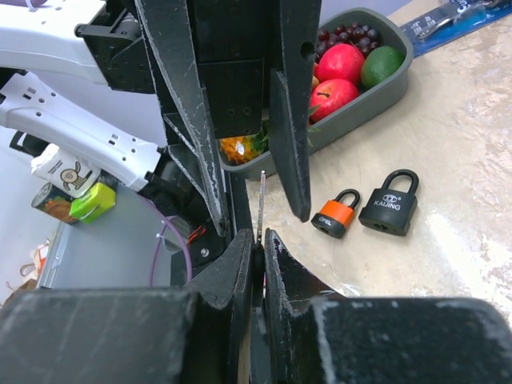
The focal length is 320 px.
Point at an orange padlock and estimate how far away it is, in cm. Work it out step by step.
Location: (334, 218)
Endpoints: (327, 202), (352, 219)
Apparent size = √((352 - 327)² + (219 - 202)²) = 30 px
Actual size ≈ 4.1 cm
Depth = focal length × actual size / apparent size = 320 × 4.1 / 30 = 43.7 cm
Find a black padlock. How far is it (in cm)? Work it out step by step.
Location: (390, 208)
Endpoints: (372, 193), (415, 207)
Apparent size = √((415 - 372)² + (207 - 193)²) = 45 px
Actual size ≈ 5.2 cm
Depth = focal length × actual size / apparent size = 320 × 5.2 / 45 = 37.0 cm
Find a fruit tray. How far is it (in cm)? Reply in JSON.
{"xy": [385, 95], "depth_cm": 45.1}
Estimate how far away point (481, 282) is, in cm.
30.7
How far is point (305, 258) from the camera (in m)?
0.427
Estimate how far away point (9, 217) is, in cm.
201.8
